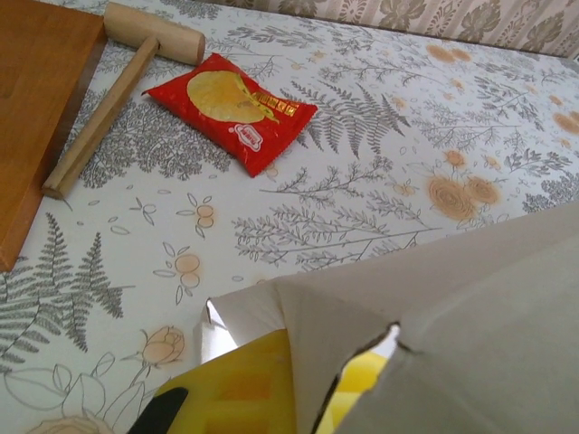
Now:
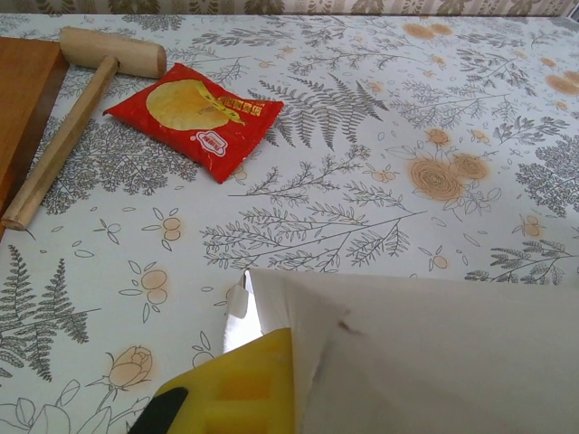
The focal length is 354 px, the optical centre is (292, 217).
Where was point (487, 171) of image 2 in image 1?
[497, 196]
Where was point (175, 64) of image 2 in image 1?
[213, 54]
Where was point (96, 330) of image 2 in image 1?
[130, 307]
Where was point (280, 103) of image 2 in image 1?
[314, 107]
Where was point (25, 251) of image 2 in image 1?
[62, 221]
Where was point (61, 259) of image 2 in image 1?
[98, 233]
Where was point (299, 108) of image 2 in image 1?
[328, 113]
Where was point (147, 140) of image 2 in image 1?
[182, 125]
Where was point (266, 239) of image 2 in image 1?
[294, 236]
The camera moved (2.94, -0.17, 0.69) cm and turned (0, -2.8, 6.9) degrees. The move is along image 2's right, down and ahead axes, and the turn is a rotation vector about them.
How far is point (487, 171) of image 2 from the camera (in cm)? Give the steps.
Same point in image 1: (497, 196)
Lens distortion: small
Corrected for the turn = (497, 196) rotated by (0, 2.8, -6.9) degrees = (517, 169)
Disparity in x = 517 - 487 = 30 px
Pixels from centre = 517 - 292 = 225 px
Depth = (focal length * move right - pixels from centre * move ahead) / disparity = (354 * 2.94 - 225 * 0.69) / 30 = (1040.76 - 155.25) / 30 = 885.51 / 30 = 29.5 cm
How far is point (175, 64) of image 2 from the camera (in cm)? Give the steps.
Same point in image 1: (213, 54)
Lens distortion: small
Corrected for the turn = (213, 54) rotated by (0, 2.8, -6.9) degrees = (212, 65)
Disparity in x = 212 - 175 = 37 px
Pixels from centre = 212 - 292 = -80 px
Depth = (focal length * move right - pixels from centre * move ahead) / disparity = (354 * 2.94 - (-80) * 0.69) / 37 = (1040.76 - (-55.2)) / 37 = 1095.96 / 37 = 29.6 cm
